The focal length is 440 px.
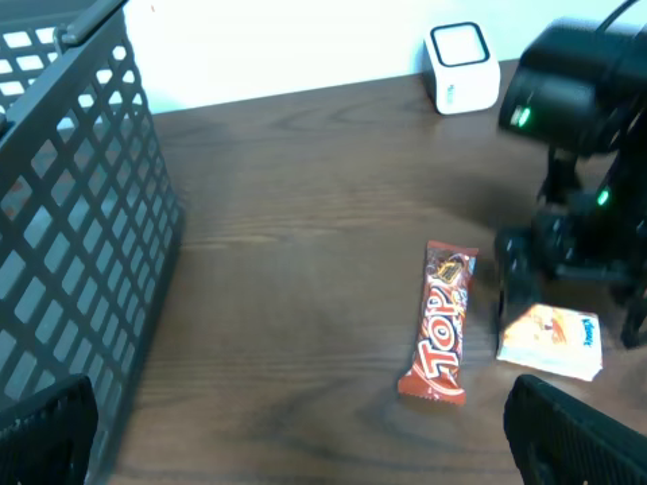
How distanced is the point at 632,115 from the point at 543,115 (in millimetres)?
45

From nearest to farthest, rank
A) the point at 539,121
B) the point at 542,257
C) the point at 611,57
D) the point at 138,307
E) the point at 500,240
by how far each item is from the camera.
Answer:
1. the point at 611,57
2. the point at 539,121
3. the point at 542,257
4. the point at 500,240
5. the point at 138,307

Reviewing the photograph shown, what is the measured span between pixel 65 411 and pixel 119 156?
0.301 m

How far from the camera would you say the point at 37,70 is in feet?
1.322

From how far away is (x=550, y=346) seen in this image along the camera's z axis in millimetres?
364

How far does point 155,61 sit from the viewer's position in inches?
27.07

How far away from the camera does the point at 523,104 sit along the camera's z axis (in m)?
0.274

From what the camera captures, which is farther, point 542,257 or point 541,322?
point 541,322

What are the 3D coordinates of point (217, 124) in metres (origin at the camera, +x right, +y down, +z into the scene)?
(-0.173, -0.191, 0.701)

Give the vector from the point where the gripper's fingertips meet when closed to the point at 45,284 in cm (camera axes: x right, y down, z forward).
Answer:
(-16.0, -0.8, 15.5)

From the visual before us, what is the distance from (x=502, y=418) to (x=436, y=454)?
2.45 inches

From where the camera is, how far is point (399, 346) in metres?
0.409

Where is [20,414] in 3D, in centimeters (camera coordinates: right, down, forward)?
(-5.3, 3.0, 7.3)

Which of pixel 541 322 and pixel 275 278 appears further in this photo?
pixel 275 278

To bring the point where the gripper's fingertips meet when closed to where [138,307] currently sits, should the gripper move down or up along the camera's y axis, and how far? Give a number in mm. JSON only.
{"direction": "down", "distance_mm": 25}

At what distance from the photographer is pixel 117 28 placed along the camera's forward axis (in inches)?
13.12

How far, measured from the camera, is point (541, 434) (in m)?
0.084

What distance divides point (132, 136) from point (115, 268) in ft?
0.391

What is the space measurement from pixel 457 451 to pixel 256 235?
308mm

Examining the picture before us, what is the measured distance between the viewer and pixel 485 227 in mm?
498

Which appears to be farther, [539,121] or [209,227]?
[209,227]

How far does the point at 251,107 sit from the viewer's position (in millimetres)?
729

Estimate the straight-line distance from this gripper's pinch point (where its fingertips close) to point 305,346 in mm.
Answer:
328

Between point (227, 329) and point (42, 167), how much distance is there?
23.7 centimetres

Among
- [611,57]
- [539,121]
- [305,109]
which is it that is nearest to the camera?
[611,57]

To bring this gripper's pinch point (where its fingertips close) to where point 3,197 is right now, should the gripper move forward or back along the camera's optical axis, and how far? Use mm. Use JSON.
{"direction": "forward", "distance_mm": 116}

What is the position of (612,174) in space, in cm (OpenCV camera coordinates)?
(17.9, -4.2, 28.1)
